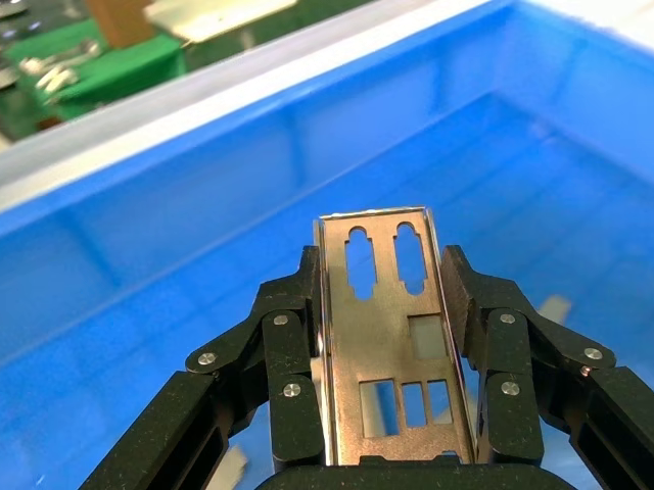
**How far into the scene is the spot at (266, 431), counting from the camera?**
About 20.8 centimeters

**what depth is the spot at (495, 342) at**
About 10.5 centimeters

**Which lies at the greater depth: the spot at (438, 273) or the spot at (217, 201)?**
The spot at (217, 201)

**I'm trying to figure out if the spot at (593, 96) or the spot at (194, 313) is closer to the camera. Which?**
The spot at (194, 313)

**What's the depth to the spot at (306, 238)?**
About 27.6 centimeters

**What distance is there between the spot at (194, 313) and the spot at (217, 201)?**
About 6.4 centimeters

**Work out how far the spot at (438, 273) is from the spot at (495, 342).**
About 5.8 centimeters

